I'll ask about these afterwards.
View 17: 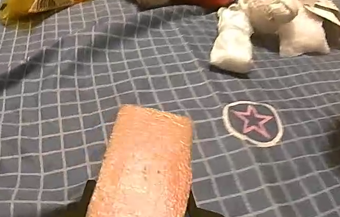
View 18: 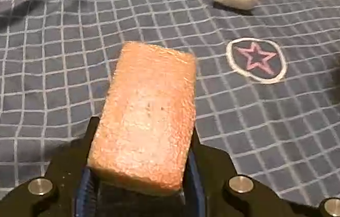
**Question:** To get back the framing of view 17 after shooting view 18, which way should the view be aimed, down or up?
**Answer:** Up

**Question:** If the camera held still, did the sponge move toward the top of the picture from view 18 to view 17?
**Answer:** No

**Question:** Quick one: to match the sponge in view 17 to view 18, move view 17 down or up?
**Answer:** Up

